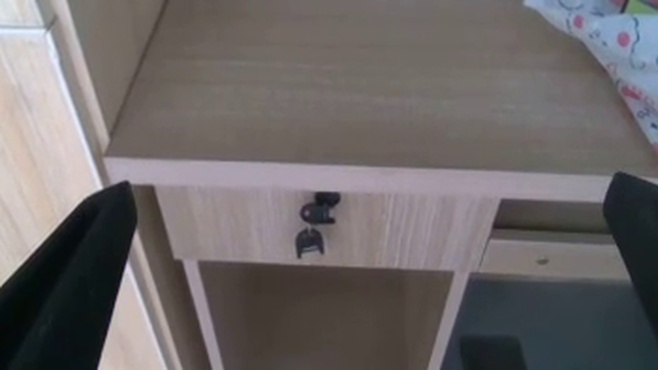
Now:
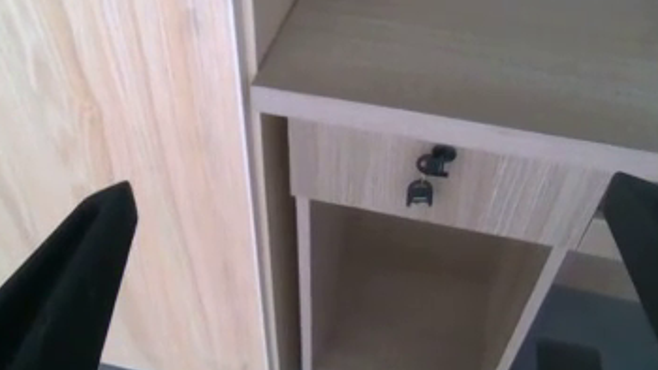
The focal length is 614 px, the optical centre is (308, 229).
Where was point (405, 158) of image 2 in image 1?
[287, 210]
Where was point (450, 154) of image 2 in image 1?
[333, 200]
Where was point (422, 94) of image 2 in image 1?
[293, 141]
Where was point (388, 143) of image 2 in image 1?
[267, 197]
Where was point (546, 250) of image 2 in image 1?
[448, 275]
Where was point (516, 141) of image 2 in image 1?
[398, 179]
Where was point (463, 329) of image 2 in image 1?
[384, 345]
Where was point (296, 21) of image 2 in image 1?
[148, 73]
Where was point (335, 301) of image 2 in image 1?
[250, 340]
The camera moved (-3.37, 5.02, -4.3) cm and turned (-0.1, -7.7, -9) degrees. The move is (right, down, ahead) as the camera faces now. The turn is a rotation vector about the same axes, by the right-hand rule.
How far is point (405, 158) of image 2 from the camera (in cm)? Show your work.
Match in image 1: (287, 210)
Lens distortion: small
With the camera's turn undone = (287, 210) rotated by (0.1, 7.7, 9) degrees = (373, 212)
Parallax in y = 212 - 158 = 54 px
Pixels from centre = 212 - 229 = -17 px
Depth = (focal length · move down - pixels from centre · move ahead) / parallax = (614 · 5.02 - (-17) · (-4.3)) / 54 = (3082.28 - 73.1) / 54 = 3009.18 / 54 = 55.7 cm
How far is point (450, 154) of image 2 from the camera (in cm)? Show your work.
Match in image 1: (333, 200)
Lens distortion: small
With the camera's turn undone = (333, 200) rotated by (0.1, 7.7, 9) degrees = (421, 209)
Parallax in y = 209 - 154 = 55 px
Pixels from centre = 209 - 229 = -20 px
Depth = (focal length · move down - pixels from centre · move ahead) / parallax = (614 · 5.02 - (-20) · (-4.3)) / 55 = (3082.28 - 86) / 55 = 2996.28 / 55 = 54.5 cm
